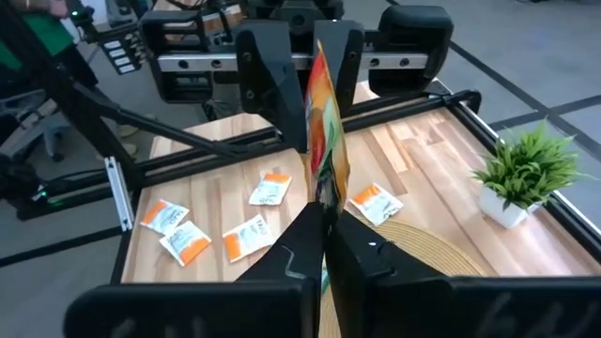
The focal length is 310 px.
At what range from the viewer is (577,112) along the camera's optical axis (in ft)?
5.707

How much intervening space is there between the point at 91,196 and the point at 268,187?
414 millimetres

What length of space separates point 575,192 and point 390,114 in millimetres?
1303

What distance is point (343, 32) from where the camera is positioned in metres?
0.164

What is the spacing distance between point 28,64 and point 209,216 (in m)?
0.370

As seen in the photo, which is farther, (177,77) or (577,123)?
(577,123)

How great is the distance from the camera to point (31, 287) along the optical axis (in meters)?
1.533

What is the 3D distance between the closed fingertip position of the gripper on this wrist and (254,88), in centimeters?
10.3

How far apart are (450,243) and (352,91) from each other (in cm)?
38.6

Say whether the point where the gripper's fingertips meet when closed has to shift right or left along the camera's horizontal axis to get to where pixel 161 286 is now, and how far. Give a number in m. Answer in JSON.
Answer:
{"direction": "left", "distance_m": 0.026}

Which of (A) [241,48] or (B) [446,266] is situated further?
(B) [446,266]

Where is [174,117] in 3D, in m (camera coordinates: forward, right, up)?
(2.358, -0.964, 0.382)

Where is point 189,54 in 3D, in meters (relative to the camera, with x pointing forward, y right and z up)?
(0.185, -0.067, 0.068)

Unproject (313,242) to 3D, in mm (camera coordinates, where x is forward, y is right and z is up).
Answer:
(75, 4, -19)

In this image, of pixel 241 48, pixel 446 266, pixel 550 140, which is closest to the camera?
pixel 241 48

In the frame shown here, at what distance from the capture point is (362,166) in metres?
0.619

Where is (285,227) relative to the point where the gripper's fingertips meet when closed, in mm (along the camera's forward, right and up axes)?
(441, -36, -90)

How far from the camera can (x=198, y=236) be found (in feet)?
1.861

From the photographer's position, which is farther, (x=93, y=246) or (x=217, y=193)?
(x=93, y=246)

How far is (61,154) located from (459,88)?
9.791 feet

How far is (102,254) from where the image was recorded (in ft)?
5.235

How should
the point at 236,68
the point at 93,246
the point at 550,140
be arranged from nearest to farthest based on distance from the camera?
the point at 236,68, the point at 550,140, the point at 93,246

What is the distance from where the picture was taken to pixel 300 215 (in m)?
0.094

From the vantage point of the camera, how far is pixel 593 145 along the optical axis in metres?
1.563

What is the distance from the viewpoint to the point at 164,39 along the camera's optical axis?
182mm

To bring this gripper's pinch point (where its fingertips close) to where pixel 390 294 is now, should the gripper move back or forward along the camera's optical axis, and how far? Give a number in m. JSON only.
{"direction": "back", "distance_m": 0.054}

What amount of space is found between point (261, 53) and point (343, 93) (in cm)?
5.6
